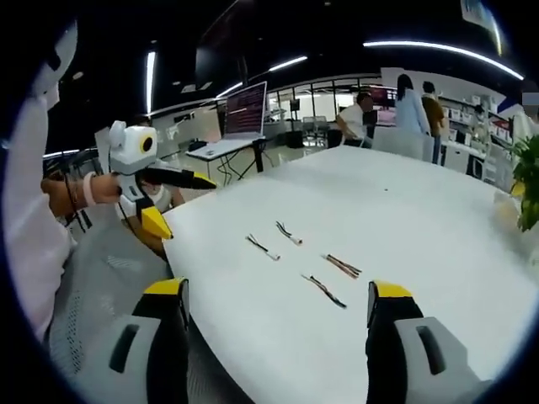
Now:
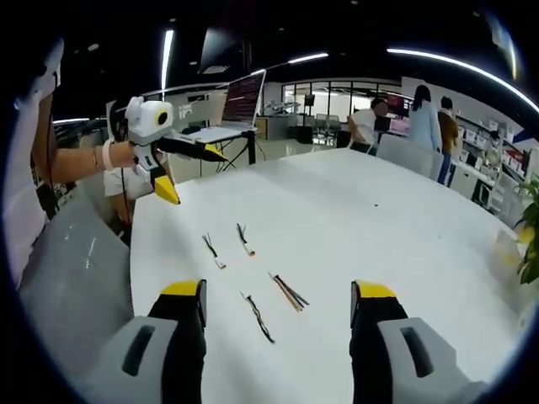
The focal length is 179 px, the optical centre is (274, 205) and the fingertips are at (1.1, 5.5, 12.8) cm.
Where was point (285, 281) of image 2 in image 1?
[336, 257]
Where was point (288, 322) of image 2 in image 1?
[350, 289]
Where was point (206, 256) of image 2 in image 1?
[257, 252]
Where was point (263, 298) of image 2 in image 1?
[323, 275]
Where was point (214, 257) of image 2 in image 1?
[265, 252]
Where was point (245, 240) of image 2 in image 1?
[289, 233]
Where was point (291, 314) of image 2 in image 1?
[351, 282]
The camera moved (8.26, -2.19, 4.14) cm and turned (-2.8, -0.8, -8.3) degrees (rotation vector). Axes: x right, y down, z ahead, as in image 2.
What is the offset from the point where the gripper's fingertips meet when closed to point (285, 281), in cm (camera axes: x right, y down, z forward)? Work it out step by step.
Same point in image 1: (336, 257)
Lens distortion: too large to triangulate
Estimated depth ≈ 25.4 cm
Right of the camera ≈ 1.6 cm
Down from the camera ≈ 11.6 cm
Offset = (right, down, depth) - fingertips = (1.6, 11.6, 25.4) - (1.1, 5.5, 12.8) = (0.5, 6.1, 12.6) cm
Would the fingertips close on that exact spot? no
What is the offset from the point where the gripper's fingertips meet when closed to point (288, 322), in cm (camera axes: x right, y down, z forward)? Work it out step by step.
Same point in image 1: (350, 289)
Lens distortion: too large to triangulate
Estimated depth ≈ 19.4 cm
Right of the camera ≈ 1.7 cm
Down from the camera ≈ 15.2 cm
Offset = (right, down, depth) - fingertips = (1.7, 15.2, 19.4) - (1.1, 5.5, 12.8) = (0.6, 9.7, 6.6) cm
Would the fingertips close on that exact spot? no
